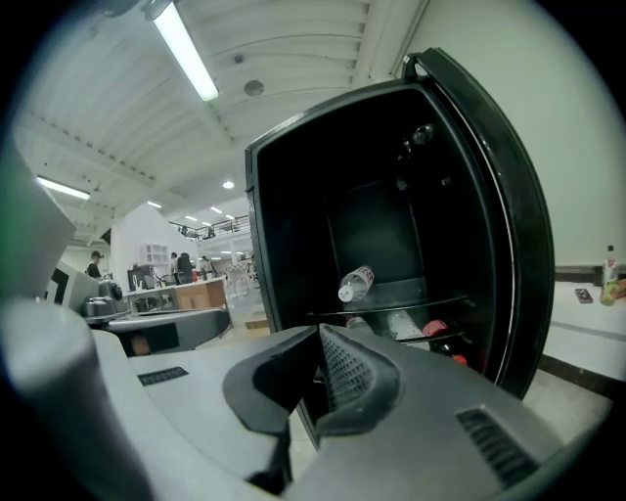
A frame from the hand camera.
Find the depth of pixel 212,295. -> 183.4 cm or so.
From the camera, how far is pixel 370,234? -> Estimated at 48.6 cm.
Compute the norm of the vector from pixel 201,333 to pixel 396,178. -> 47.2 cm
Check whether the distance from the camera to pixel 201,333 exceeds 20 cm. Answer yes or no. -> No
